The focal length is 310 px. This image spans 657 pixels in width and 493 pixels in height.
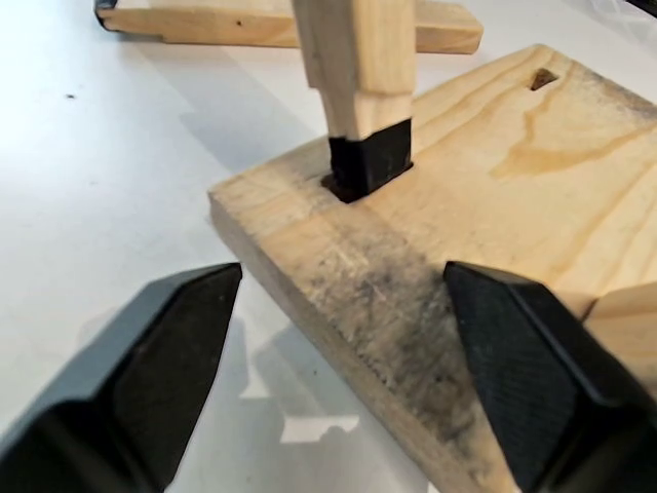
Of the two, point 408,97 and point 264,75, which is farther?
point 264,75

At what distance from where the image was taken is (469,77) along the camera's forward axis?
17.2 centimetres

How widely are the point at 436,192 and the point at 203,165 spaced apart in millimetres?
110

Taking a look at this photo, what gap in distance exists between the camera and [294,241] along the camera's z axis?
0.337 ft

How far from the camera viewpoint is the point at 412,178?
0.123 meters

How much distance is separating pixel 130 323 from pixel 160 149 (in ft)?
0.407

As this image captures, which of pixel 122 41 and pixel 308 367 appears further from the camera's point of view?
pixel 122 41

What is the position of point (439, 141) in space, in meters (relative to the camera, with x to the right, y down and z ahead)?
(0.048, -0.054, 0.139)

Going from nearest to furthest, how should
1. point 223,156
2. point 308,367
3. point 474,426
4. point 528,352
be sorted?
point 528,352 → point 474,426 → point 308,367 → point 223,156

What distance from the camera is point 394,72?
0.102 m

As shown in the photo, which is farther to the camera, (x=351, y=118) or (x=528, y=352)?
(x=351, y=118)

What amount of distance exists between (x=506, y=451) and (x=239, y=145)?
16.5cm

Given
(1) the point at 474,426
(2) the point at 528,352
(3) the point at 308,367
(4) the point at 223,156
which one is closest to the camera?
(2) the point at 528,352

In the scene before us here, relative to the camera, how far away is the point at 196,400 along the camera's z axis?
0.245ft

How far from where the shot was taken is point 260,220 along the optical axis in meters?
0.106

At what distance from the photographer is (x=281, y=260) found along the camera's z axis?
0.099 m

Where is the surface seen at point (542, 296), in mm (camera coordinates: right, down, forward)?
(44, 7, 66)

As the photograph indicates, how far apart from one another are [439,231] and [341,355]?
56 millimetres

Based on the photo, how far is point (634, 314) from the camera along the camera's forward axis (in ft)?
0.302

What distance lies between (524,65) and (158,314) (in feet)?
0.760

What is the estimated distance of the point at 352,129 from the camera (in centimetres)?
10.8

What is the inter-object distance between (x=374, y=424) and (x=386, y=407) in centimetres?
1.5

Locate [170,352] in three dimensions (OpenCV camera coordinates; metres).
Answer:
(-0.033, 0.019, 0.064)
